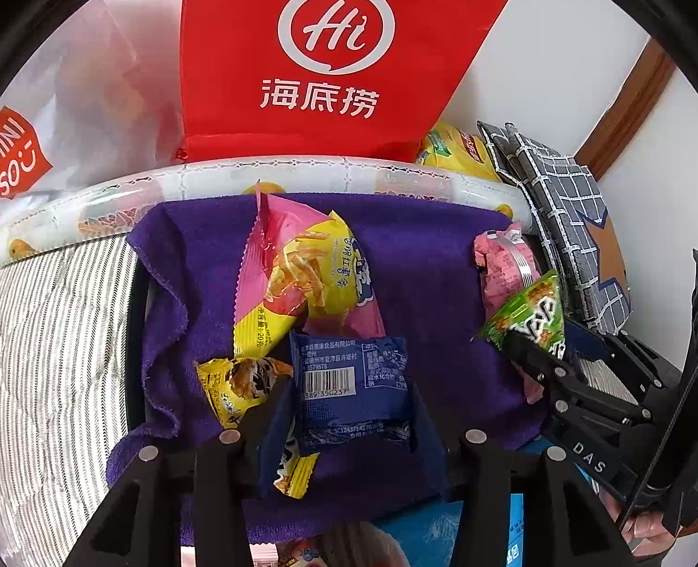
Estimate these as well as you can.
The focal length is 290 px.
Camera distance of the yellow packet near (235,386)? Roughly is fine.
Estimated at 99 mm.
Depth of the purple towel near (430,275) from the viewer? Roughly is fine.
Depth: 230 mm.
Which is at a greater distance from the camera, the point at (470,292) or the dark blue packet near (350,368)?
The point at (470,292) is further.
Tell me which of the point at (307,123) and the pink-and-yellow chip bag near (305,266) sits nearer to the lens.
The pink-and-yellow chip bag near (305,266).
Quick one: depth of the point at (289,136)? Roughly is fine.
222 mm or so.
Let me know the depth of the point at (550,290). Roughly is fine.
It's 146 mm away.
